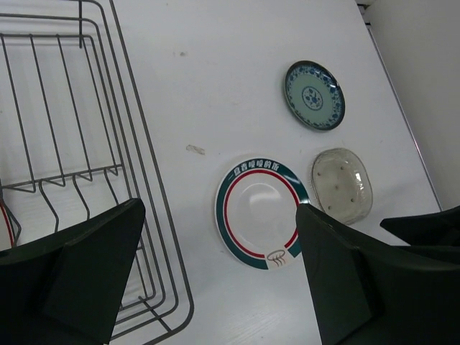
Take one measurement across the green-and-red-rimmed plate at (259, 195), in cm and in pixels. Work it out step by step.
Real size ≈ 17.4 cm
Opposite edges: (251, 266), (269, 159)
Size in the image = √((269 - 251)² + (266 - 159)²) = 109 px
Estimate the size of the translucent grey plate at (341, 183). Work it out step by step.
Real size ≈ 14.7 cm
Opposite edges: (329, 149), (354, 222)
Size in the image = √((354 - 329)² + (222 - 149)²) = 77 px
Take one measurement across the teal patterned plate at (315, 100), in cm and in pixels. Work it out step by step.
Real size ≈ 15.0 cm
Opposite edges: (294, 63), (333, 128)
Size in the image = √((333 - 294)² + (128 - 63)²) = 76 px
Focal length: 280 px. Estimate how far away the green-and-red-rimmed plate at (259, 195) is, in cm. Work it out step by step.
Depth = focal length × real size / size in the image = 280 × 17.4 / 109 = 44.7 cm
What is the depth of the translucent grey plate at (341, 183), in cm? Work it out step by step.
Depth = focal length × real size / size in the image = 280 × 14.7 / 77 = 53.5 cm
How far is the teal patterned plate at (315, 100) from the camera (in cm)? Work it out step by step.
Depth = focal length × real size / size in the image = 280 × 15.0 / 76 = 55.3 cm
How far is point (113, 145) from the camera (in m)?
0.390
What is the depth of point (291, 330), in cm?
43.5
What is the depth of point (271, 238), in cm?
45.7
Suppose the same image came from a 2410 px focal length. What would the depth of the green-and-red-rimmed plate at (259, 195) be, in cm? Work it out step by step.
Depth = focal length × real size / size in the image = 2410 × 17.4 / 109 = 384.7 cm
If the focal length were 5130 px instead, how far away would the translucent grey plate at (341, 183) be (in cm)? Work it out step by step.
Depth = focal length × real size / size in the image = 5130 × 14.7 / 77 = 979.4 cm
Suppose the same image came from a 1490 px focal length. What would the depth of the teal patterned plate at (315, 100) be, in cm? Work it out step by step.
Depth = focal length × real size / size in the image = 1490 × 15.0 / 76 = 294.1 cm
